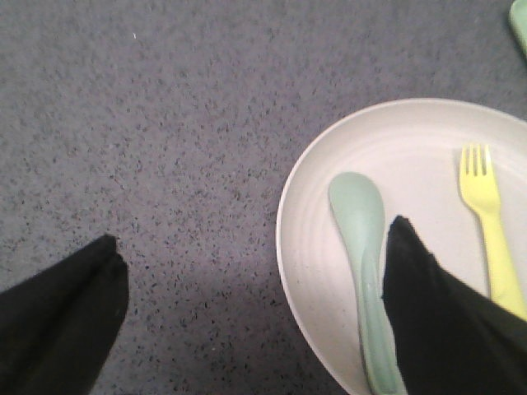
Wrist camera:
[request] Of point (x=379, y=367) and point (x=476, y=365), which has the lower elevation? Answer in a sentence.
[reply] It's point (x=379, y=367).
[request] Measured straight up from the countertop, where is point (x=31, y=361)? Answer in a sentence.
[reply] Its height is 19cm.
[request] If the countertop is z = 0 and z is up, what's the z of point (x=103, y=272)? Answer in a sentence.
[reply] It's 17cm up.
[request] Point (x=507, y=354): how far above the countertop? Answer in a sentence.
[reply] Its height is 19cm.
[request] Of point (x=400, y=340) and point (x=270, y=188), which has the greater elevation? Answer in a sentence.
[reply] It's point (x=400, y=340).
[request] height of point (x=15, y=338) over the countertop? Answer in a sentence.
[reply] Its height is 19cm.
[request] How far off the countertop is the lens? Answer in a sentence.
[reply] It's 26cm up.
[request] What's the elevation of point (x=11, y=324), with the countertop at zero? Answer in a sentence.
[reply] Its height is 19cm.
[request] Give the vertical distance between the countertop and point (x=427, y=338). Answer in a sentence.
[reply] It's 17cm up.
